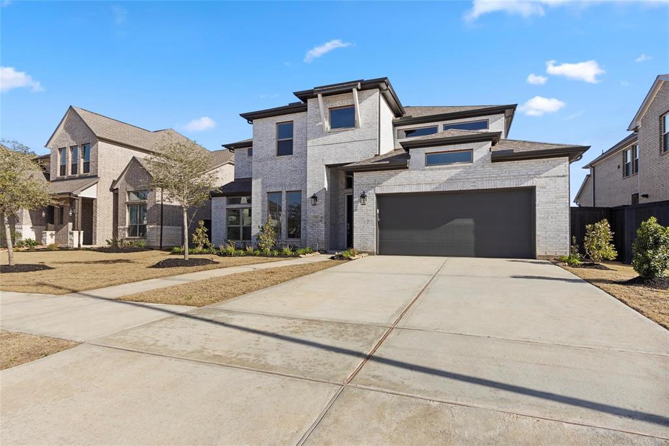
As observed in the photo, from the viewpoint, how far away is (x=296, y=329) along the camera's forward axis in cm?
409

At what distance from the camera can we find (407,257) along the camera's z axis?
12.9 metres

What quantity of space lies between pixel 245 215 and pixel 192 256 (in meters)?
4.67

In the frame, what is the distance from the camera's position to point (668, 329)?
3.93 m

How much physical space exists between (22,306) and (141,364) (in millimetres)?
4252

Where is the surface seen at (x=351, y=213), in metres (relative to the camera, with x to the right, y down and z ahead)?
(0.91, -0.50, 17.44)

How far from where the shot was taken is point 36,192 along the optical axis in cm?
1107

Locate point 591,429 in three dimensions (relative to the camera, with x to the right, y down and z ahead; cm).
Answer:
(157, 127, 203)

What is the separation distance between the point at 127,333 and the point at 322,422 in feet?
9.89

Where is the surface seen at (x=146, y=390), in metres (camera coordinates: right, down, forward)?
(-1.47, 1.31, 2.60)

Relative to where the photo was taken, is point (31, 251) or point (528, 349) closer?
point (528, 349)

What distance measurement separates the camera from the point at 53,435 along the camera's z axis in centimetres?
206

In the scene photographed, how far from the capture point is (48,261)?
1387 centimetres

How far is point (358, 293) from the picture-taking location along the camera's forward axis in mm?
6242

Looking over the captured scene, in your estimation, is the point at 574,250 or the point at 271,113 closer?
the point at 574,250

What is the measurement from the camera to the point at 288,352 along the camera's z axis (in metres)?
3.32

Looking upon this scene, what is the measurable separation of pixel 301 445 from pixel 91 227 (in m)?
28.3

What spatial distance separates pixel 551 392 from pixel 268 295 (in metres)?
4.68

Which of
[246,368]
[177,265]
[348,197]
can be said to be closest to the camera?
[246,368]

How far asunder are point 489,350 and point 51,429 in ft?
11.8

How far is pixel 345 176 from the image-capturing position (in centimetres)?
1752

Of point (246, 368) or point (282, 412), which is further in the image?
point (246, 368)

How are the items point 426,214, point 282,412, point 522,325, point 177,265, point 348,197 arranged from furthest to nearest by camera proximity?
1. point 348,197
2. point 426,214
3. point 177,265
4. point 522,325
5. point 282,412
